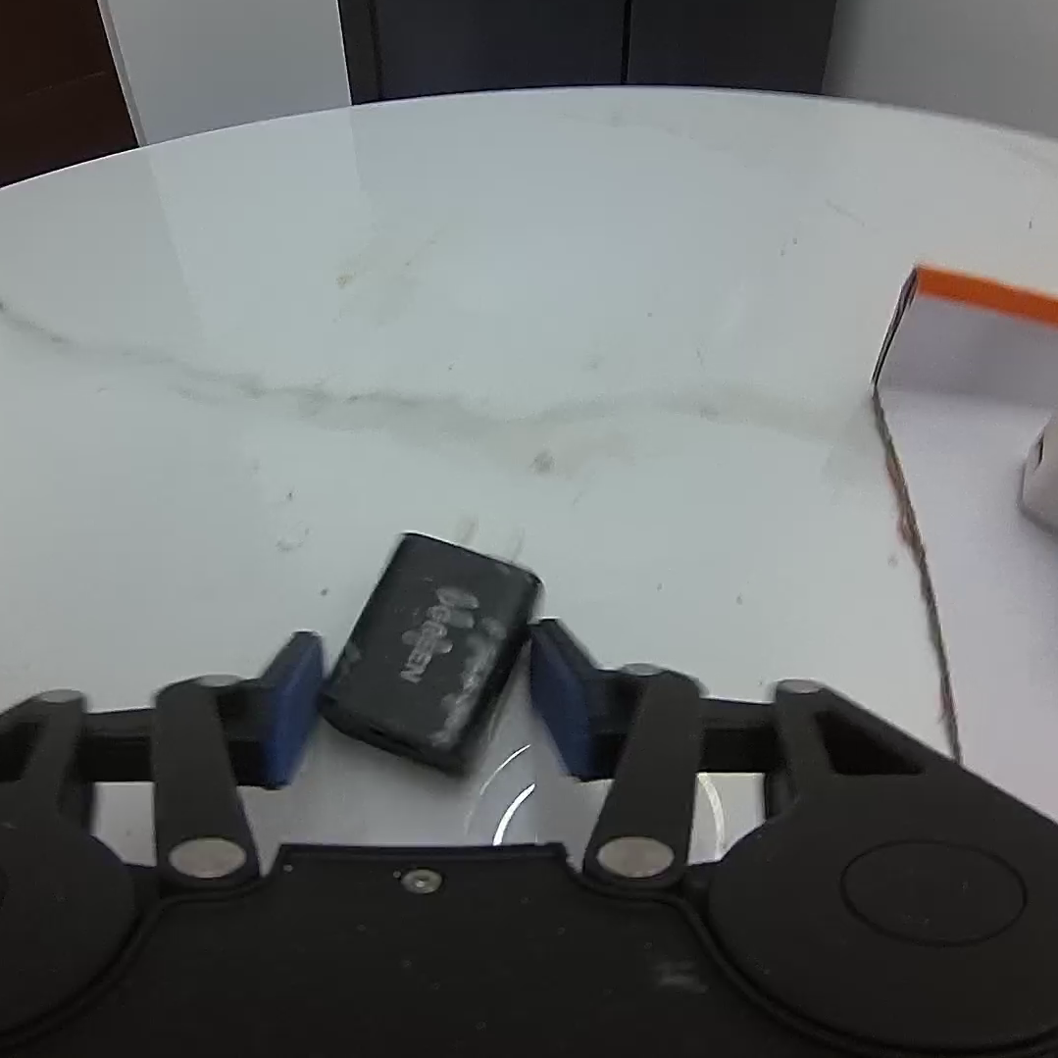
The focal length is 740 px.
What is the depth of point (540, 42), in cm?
101.3
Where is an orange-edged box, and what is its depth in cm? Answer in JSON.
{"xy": [1006, 343], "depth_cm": 18.7}
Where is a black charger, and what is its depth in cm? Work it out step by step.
Pixel: (432, 652)
Opposite edges: (385, 750), (475, 552)
Size in pixels = √((475 − 385)² + (750 − 552)²) = 217 px
Actual size ≈ 4.4 cm
Distance from the camera = focal length × actual size / size in pixels = 740 × 4.4 / 217 = 15.0 cm
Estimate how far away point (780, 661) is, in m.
0.159
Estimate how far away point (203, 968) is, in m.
0.044
